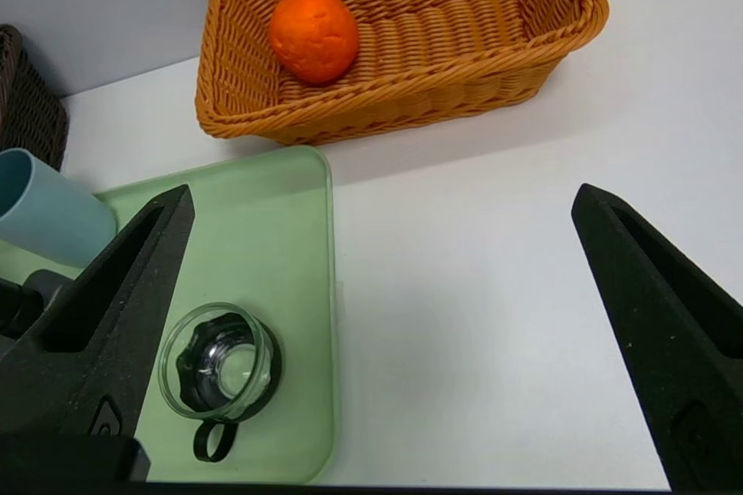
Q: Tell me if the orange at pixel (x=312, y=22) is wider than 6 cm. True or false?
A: true
